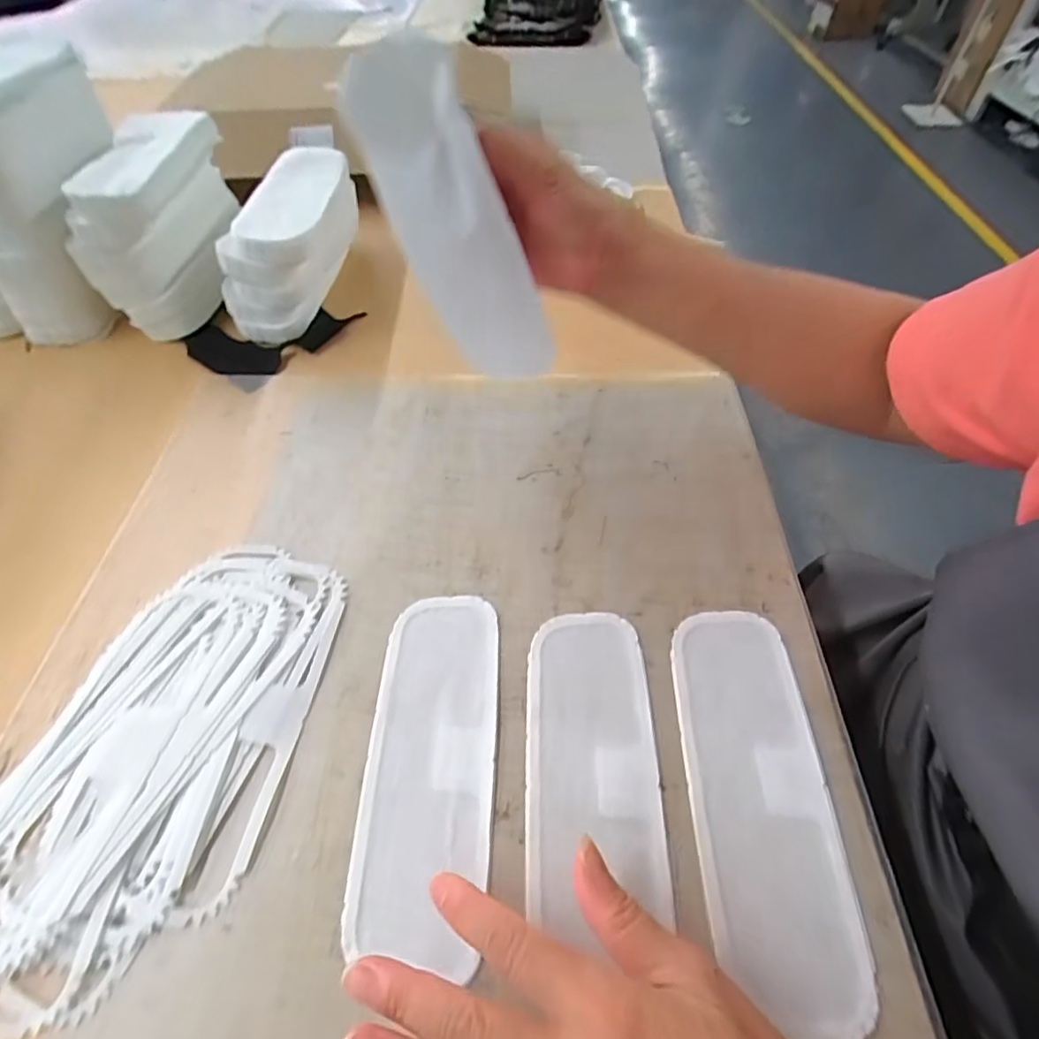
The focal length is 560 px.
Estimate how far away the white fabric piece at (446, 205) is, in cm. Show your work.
Edges: (380, 40), (509, 377)
Physical span ≈ 21.6 cm
Span in pixels = √((509 - 380)² + (377 - 40)²) = 361 px
Distance from the camera = focal length × physical span / span in pixels = 560 × 21.6 / 361 = 33.5 cm
